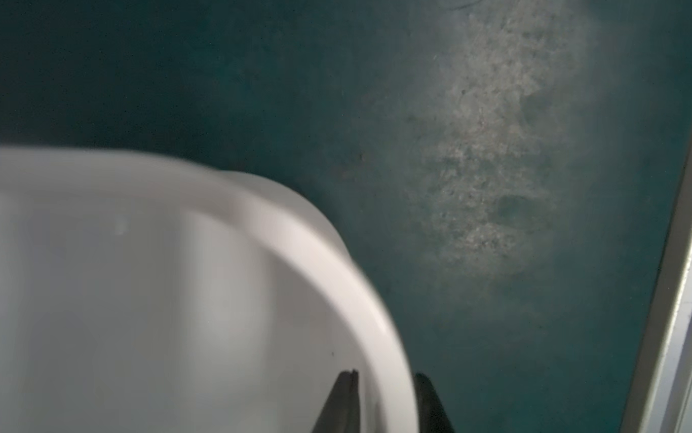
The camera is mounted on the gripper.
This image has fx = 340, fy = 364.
depth of pixel column 276, row 19
[mm]
Approximately 110 millimeters.
So how far away from us is pixel column 451, row 142 in this picture? [mm]
Approximately 119 millimeters.
camera to pixel column 542, row 385 distance pls
[mm]
Approximately 141 millimeters.
What's the range from the camera to pixel column 202, row 370? [mm]
Approximately 130 millimeters.
So is pixel column 17, row 132 further from the camera than 200 millimeters, would you say? Answer yes or no.
No.
Find the depth of pixel column 463, row 277. [mm]
Approximately 130 millimeters.
Compute the depth of pixel column 468, row 85 in camera coordinates. [mm]
Approximately 115 millimeters.
